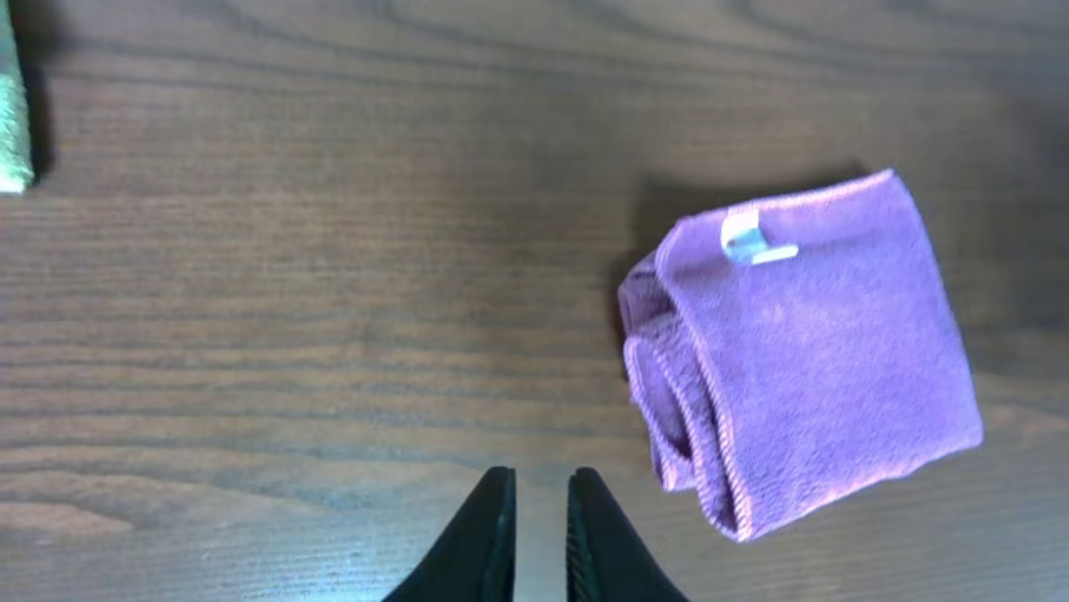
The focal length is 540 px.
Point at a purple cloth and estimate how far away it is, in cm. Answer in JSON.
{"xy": [804, 395], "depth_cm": 21.3}
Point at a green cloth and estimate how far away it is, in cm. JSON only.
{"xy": [17, 169], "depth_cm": 22.4}
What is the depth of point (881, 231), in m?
0.242
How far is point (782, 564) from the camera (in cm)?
24.0
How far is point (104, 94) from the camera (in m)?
0.247
